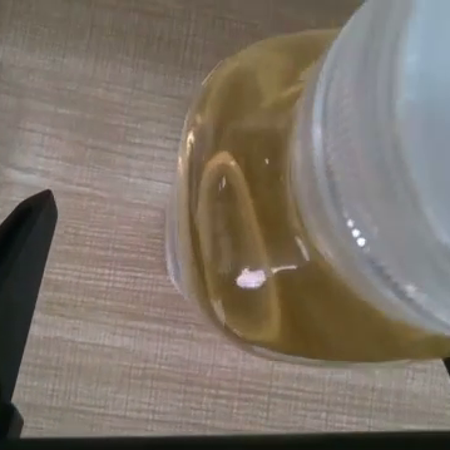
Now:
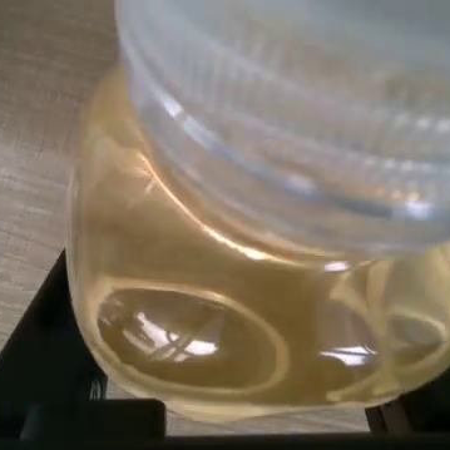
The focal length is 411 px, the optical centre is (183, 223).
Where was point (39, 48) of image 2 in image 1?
out of view
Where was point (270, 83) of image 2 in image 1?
out of view
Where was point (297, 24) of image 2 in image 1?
out of view
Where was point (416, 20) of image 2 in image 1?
out of view
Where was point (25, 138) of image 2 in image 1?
[49, 46]
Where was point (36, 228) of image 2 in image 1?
[68, 128]
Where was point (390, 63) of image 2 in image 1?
out of view
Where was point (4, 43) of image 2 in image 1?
out of view
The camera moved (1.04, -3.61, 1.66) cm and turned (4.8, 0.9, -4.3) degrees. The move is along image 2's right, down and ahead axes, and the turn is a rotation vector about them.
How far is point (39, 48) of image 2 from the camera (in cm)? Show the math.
In image 1: out of view, so can't triangulate
Depth by eye ~ 20.5 cm
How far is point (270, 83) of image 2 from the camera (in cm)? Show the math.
In image 1: out of view, so can't triangulate
Depth by eye ~ 21.8 cm
